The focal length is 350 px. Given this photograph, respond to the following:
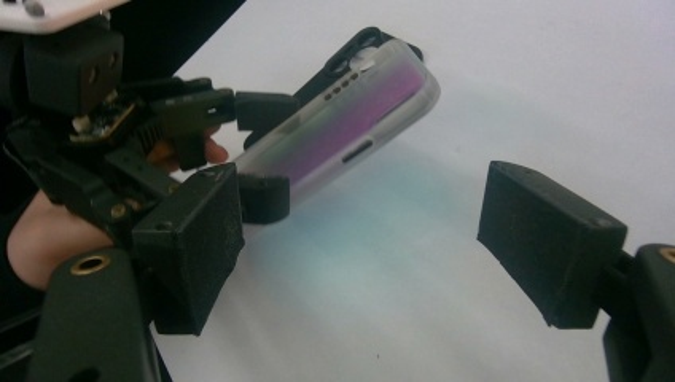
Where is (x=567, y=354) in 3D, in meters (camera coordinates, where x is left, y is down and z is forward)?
(-0.105, 0.074, 0.155)

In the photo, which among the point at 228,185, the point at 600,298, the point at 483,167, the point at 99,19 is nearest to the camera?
the point at 600,298

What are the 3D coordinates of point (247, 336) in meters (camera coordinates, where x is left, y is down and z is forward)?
(0.060, 0.098, 0.234)

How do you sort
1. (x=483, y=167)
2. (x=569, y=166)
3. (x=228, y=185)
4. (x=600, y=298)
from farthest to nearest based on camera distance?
(x=483, y=167)
(x=569, y=166)
(x=228, y=185)
(x=600, y=298)

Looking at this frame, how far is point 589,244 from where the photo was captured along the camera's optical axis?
0.062 metres

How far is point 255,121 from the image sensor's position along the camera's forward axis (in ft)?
0.700

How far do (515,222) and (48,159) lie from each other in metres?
0.182

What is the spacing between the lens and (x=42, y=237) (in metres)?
0.170

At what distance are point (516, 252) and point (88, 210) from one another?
16.6 cm

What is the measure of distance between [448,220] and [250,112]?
13.7 cm

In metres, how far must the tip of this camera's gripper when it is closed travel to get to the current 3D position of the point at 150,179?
0.097

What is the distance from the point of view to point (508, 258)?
89 millimetres

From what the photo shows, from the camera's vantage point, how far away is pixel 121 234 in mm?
141

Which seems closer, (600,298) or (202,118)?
(600,298)

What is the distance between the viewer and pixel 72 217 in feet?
0.554

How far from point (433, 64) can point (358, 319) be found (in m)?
0.202

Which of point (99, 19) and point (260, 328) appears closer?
point (99, 19)

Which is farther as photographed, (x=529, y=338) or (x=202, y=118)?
(x=202, y=118)

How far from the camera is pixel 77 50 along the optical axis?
145 millimetres

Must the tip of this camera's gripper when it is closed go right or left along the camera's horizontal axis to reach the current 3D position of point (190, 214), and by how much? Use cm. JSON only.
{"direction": "left", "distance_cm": 4.0}

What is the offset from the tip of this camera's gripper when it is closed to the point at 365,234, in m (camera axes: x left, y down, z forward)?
(-0.010, 0.020, 0.118)

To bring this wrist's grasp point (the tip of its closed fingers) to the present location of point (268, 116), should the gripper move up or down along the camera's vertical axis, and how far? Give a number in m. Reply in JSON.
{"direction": "up", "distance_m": 0.054}

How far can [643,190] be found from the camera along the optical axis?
6.78 inches

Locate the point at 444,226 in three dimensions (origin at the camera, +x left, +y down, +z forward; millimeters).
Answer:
(-66, 21, 209)

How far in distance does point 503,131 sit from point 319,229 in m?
0.140

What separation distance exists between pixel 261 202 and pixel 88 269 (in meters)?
0.086

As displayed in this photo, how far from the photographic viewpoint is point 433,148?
0.239 metres
